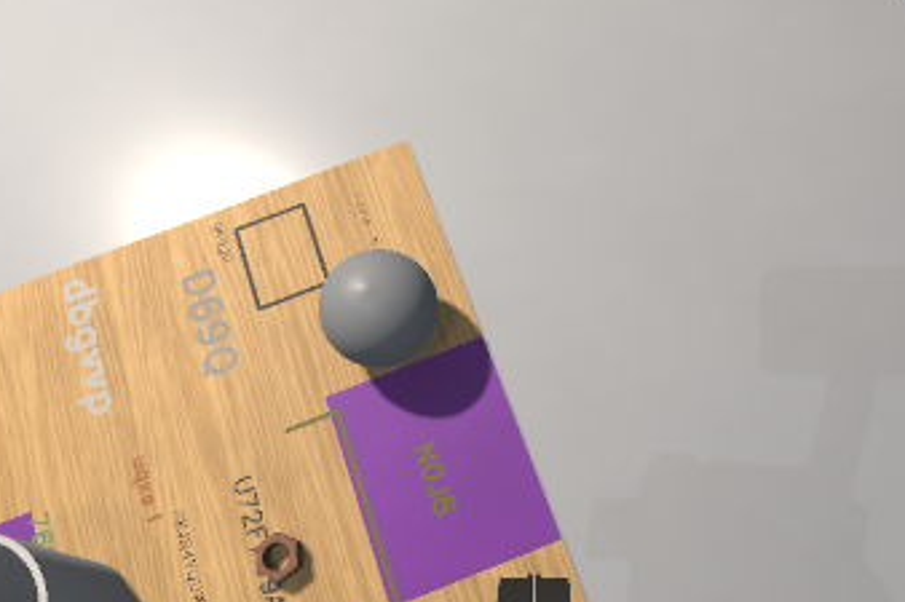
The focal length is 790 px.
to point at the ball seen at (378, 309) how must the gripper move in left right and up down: Left by 7.0 centimeters, then up by 0.4 centimeters
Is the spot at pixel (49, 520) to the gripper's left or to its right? Left
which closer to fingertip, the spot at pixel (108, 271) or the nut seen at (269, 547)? The nut seen at (269, 547)
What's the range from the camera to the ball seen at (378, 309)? 35.1 centimeters
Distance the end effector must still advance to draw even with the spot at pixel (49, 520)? 20.5 centimeters
